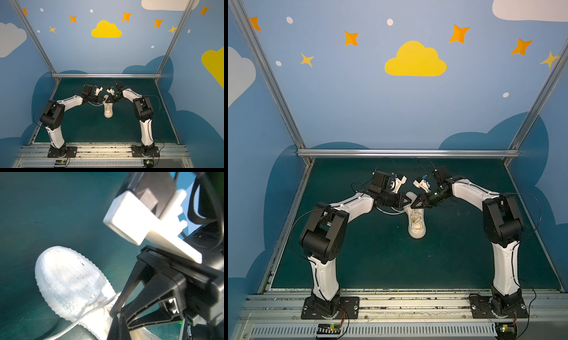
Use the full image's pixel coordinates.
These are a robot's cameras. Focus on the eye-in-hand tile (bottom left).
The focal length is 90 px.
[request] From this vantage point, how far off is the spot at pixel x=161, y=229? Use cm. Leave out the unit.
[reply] 6.5
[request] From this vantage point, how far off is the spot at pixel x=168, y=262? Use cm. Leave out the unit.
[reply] 9.8
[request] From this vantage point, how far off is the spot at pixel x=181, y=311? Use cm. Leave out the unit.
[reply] 8.7
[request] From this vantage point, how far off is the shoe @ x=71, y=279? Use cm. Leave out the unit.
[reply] 14.1
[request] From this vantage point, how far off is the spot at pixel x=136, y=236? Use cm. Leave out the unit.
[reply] 6.2
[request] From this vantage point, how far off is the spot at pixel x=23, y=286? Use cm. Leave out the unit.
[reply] 13.3
